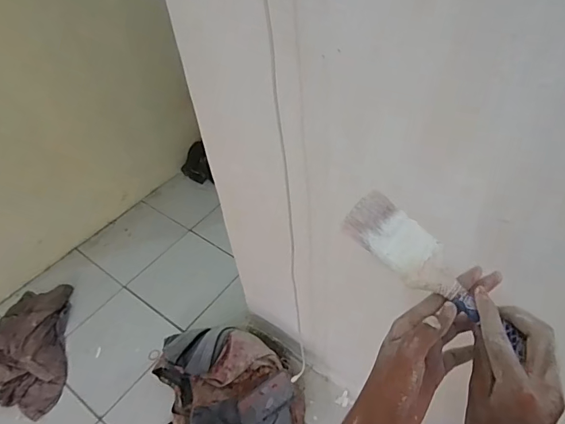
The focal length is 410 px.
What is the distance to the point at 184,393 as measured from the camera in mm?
1223

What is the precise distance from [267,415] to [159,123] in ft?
4.089

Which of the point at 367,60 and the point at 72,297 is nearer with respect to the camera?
the point at 367,60

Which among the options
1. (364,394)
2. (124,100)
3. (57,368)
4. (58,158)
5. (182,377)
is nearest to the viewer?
(364,394)

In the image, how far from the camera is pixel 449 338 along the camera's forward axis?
15.33 inches

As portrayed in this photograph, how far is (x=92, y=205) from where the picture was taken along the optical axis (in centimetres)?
168.0

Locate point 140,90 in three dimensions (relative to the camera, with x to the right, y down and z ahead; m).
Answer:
(-0.563, -0.493, 1.692)

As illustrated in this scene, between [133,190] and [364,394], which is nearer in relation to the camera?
[364,394]

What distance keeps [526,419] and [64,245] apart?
1659 millimetres

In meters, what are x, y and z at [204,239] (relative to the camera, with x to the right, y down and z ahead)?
(-0.293, 0.100, 1.632)

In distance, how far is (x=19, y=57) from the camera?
1.245m

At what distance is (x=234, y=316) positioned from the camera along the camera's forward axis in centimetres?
143.7

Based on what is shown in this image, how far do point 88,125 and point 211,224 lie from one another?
57.4 centimetres

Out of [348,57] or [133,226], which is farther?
[133,226]

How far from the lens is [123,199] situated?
1.768 metres

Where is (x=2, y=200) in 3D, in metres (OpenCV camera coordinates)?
(-0.857, -0.040, 1.357)

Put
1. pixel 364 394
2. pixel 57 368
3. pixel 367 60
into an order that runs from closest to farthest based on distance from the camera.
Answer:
pixel 364 394 < pixel 367 60 < pixel 57 368

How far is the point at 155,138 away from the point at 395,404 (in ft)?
5.536

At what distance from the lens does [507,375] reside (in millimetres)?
303

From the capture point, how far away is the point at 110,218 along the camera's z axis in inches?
68.63

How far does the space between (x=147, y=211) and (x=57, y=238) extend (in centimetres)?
32.2

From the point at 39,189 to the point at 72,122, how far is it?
0.251 meters

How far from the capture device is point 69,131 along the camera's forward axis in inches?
58.95
